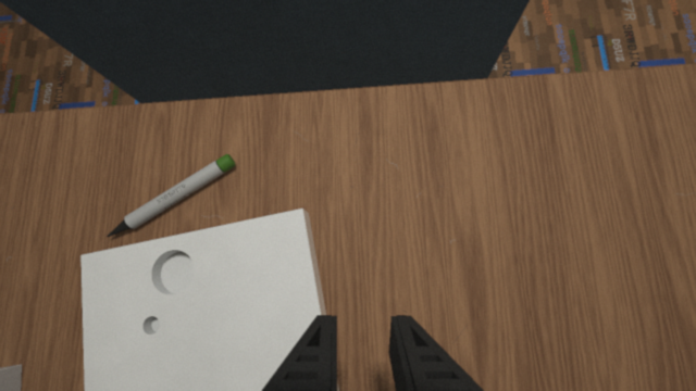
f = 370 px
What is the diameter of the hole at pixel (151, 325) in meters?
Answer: 0.010
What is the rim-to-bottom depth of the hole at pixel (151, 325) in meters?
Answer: 0.009
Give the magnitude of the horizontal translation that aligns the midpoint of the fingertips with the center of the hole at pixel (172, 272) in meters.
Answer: 0.121
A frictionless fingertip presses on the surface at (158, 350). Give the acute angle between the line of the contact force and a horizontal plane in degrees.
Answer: 90
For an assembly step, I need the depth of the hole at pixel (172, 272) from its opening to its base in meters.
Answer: 0.010
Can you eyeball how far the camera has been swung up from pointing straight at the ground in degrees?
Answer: 13
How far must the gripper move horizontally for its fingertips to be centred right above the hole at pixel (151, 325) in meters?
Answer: 0.129
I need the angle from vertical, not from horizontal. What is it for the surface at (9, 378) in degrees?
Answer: 0
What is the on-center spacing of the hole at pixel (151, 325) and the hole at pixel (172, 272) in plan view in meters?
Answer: 0.032
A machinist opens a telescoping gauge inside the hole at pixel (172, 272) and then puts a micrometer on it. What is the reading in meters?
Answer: 0.027
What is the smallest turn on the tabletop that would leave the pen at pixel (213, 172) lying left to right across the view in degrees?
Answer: 32
